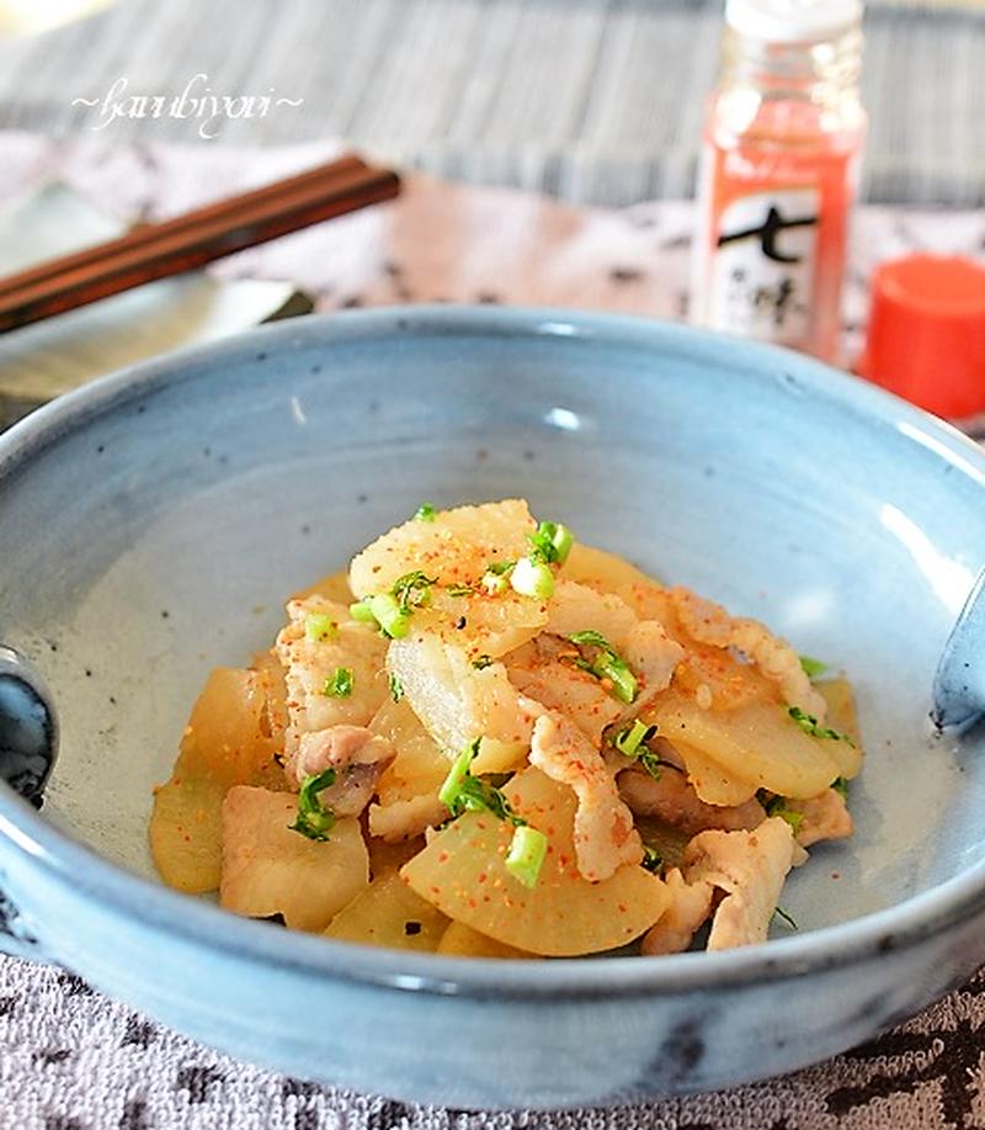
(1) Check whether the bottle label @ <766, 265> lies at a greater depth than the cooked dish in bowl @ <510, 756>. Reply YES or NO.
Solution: YES.
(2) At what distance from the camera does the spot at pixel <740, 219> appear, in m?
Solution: Approximately 0.706 m.
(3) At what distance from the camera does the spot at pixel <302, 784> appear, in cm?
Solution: Approximately 51.8 cm.
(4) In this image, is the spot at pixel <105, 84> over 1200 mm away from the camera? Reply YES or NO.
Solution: NO.
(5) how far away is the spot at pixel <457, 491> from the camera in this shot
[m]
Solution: Approximately 0.632 m.
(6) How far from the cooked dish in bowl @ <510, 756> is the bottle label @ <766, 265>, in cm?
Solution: Approximately 24.0 cm.
